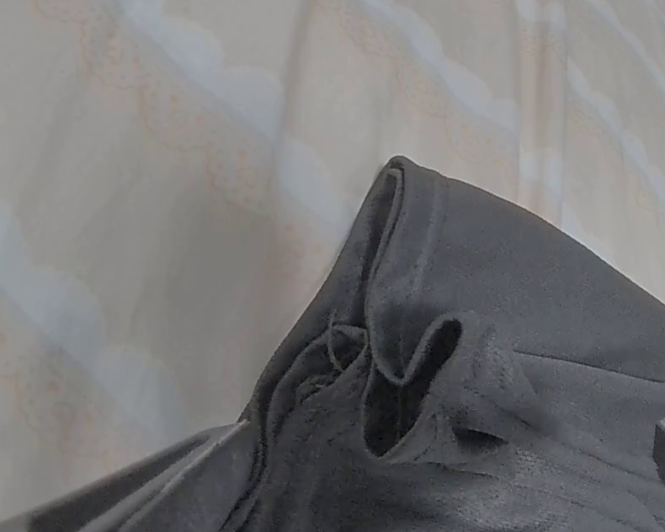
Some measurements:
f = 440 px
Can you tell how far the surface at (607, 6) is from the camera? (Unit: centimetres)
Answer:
Maybe 20.7 centimetres.
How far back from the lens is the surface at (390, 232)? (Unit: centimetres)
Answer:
Its depth is about 13.1 centimetres.
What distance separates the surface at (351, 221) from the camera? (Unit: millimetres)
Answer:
136 millimetres.
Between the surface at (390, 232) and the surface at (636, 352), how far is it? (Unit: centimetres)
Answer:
That's roughly 12.7 centimetres.
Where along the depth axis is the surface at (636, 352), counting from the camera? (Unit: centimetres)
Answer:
About 16.0 centimetres.
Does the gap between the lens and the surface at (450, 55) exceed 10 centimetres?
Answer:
Yes.
